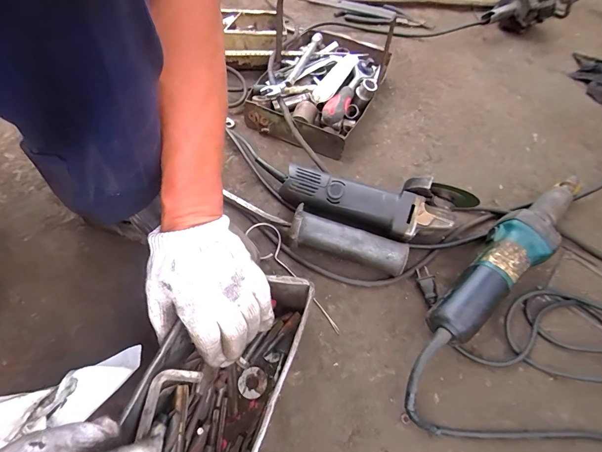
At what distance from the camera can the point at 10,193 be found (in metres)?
0.50

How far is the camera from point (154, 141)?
30.0cm

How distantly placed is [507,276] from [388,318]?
0.16m

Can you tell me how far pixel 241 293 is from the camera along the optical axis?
0.33m

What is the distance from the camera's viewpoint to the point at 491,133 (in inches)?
25.28

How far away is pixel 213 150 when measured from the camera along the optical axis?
1.066ft

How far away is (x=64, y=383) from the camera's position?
334mm

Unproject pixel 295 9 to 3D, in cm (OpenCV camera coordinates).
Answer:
(-1.5, -62.0, 92.2)

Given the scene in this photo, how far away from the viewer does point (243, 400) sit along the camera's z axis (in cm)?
37.1

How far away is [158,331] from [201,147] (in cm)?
18.6

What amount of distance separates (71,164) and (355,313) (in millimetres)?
375

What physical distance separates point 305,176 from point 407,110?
0.34 meters

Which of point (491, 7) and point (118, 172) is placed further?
point (491, 7)

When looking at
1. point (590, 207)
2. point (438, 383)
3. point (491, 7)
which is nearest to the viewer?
point (438, 383)

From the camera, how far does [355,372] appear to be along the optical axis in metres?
0.40

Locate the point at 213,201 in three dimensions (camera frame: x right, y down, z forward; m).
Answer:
(-0.092, -0.026, 0.338)

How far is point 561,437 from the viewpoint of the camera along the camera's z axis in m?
0.37

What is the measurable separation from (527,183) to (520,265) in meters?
0.23

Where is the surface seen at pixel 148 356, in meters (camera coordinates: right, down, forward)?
(-0.192, 0.165, 0.406)

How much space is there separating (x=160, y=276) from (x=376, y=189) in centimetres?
31.6

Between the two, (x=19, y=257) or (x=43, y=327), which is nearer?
(x=43, y=327)

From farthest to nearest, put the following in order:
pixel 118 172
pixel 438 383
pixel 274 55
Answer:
pixel 274 55 > pixel 438 383 > pixel 118 172

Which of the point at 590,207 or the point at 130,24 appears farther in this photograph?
the point at 590,207
